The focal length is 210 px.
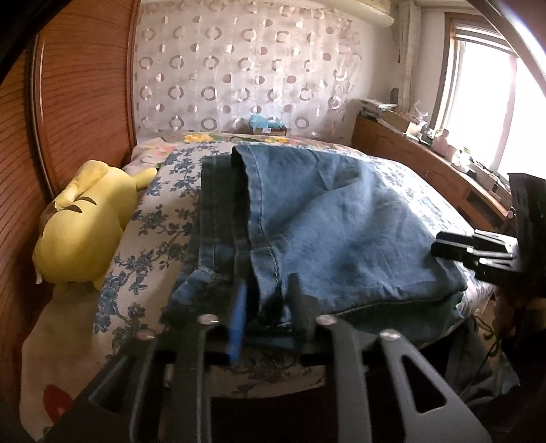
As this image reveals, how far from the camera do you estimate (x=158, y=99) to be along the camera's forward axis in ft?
5.124

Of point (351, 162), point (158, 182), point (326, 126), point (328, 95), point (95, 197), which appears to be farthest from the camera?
point (326, 126)

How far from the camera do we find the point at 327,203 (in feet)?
0.641

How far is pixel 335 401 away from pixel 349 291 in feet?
0.340

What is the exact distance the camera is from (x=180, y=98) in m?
1.619

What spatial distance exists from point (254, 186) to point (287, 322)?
12.3 centimetres

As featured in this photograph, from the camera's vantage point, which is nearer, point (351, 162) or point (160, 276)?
point (160, 276)

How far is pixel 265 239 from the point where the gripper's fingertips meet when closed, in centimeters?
3.8

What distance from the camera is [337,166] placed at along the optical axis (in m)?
0.248

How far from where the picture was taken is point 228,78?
1591 mm

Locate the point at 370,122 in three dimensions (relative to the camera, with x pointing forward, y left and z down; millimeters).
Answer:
(1797, -1065, -1092)

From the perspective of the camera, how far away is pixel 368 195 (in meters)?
0.231

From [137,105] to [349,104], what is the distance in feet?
7.256

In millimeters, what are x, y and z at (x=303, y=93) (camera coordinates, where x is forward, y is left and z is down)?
(1789, -355, -1358)

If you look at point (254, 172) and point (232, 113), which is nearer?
point (254, 172)

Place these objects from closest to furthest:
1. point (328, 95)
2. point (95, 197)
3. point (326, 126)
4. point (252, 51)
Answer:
point (95, 197), point (252, 51), point (328, 95), point (326, 126)

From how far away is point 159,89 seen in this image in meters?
1.497

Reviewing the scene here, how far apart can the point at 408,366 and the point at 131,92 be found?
1.367m

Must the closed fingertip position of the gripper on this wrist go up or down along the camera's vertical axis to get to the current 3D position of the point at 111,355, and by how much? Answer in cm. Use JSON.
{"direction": "down", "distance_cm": 6.6}

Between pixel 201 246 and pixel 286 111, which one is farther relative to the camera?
pixel 286 111

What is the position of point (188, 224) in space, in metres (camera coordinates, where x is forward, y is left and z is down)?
(0.235, 0.092, -0.004)

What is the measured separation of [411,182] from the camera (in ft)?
1.487

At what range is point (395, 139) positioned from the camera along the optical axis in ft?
5.000

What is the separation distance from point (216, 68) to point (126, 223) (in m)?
1.801

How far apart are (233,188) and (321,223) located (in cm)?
10.7

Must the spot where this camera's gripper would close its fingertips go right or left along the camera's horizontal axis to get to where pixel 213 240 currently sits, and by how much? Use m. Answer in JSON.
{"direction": "left", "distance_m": 0.051}

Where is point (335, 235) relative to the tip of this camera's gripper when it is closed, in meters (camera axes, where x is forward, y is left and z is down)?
(0.042, -0.058, -0.029)
